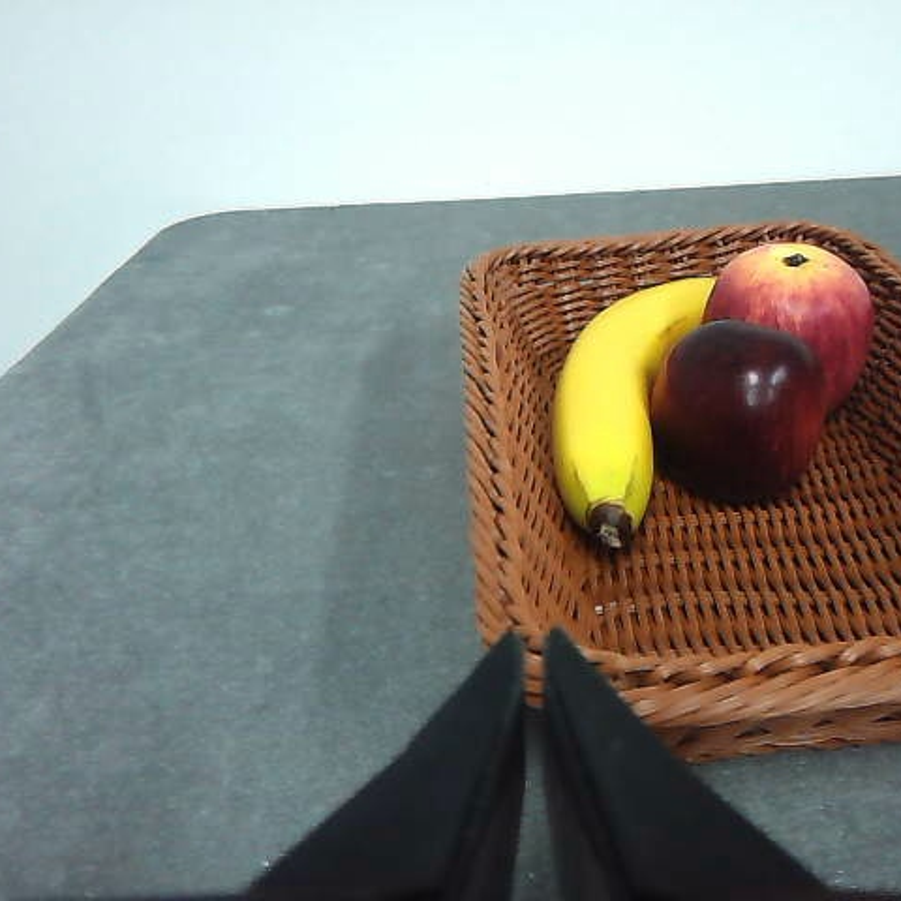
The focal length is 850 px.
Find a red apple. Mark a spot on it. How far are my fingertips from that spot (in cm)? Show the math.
Where the fingertips would meet: pixel (540, 655), depth ≈ 12.3 cm
Red apple: pixel (796, 290), depth ≈ 33.4 cm
Ahead = object depth - fingertip depth = 33.4 - 12.3 = 21.1 cm
Right of the fingertips ≈ 10.2 cm
Down from the fingertips ≈ -9.3 cm
Distance = sqrt(ahead^2 + right^2 + down^2) = sqrt(21.1^2 + 10.2^2 + (-9.3)^2) = 25.2 cm
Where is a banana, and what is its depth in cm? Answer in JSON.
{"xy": [609, 370], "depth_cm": 33.0}
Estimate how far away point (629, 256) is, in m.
0.427
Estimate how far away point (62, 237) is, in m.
0.711
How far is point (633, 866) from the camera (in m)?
0.069
